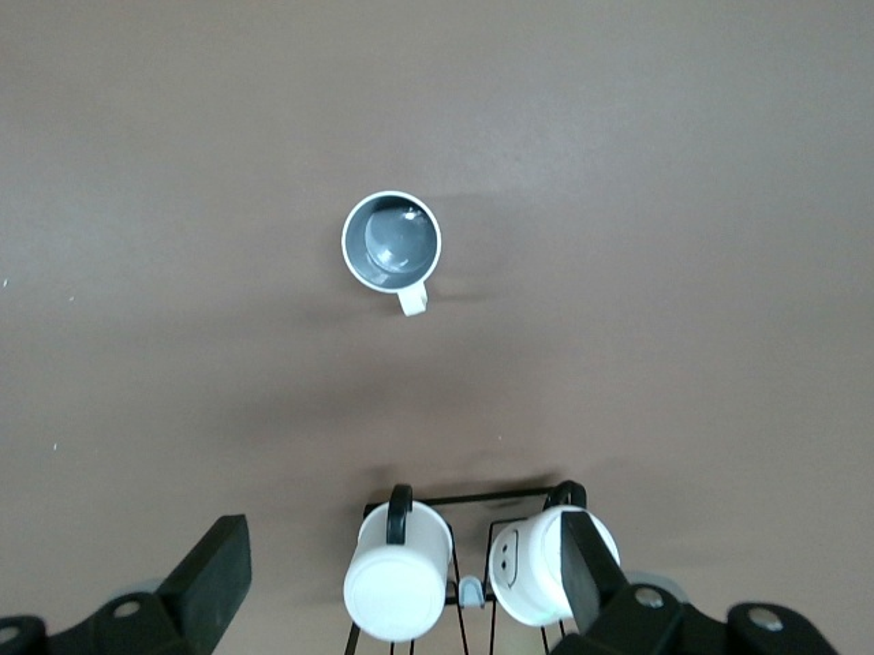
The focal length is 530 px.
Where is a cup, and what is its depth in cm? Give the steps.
Location: (396, 576)
Edges: (355, 550), (446, 579)
Size in the image = sqrt((446 - 355)^2 + (579 - 550)^2) = 96 px
Actual size: about 8.2 cm
Depth = focal length * actual size / size in the image = 530 * 8.2 / 96 = 45.3 cm
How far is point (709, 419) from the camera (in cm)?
55.6
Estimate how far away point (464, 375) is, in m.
0.554
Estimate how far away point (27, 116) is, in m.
0.510
